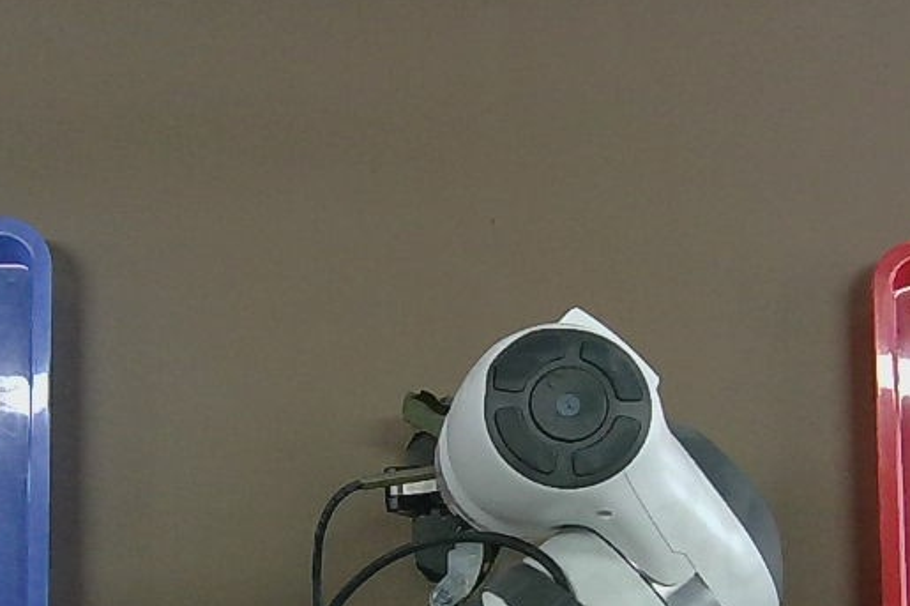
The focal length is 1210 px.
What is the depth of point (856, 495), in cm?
84.9
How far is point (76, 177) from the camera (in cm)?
88.5
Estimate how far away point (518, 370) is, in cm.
49.6
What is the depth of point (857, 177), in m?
0.884
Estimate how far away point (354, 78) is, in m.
0.890
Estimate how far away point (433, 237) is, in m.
0.881
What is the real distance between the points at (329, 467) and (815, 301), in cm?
37.1
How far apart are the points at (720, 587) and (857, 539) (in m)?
0.370
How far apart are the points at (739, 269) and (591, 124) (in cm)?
15.2
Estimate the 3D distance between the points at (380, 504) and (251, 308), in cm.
17.3
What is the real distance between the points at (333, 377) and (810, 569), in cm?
36.5
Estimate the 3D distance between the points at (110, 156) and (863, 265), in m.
0.555
